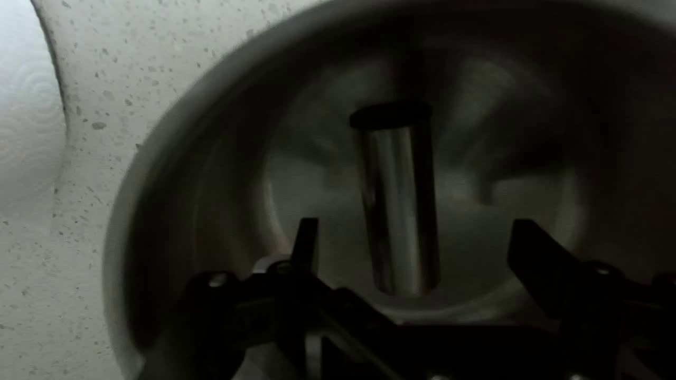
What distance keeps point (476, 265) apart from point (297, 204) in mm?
95

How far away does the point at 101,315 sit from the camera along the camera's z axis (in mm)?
238

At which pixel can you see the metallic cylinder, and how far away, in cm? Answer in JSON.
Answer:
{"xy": [403, 211], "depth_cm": 16.0}

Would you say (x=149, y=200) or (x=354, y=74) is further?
(x=354, y=74)

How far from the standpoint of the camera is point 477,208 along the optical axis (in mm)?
184

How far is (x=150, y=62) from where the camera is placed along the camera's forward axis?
174 mm

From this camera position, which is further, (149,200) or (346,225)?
(346,225)

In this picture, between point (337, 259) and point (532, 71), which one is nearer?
point (532, 71)

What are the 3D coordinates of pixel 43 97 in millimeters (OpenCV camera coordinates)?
(-131, -42, 171)

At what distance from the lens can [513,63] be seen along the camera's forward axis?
6.09 inches

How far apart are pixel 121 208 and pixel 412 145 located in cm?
10.1

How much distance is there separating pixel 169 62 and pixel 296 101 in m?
0.060

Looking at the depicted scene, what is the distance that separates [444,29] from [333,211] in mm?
94

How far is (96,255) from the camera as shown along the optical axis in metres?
0.220

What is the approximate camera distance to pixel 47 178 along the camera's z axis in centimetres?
19.6

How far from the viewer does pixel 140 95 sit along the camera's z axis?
0.591 feet

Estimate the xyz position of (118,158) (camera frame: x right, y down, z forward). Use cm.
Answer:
(-11.1, -1.7, 19.4)

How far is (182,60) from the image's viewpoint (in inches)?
6.78
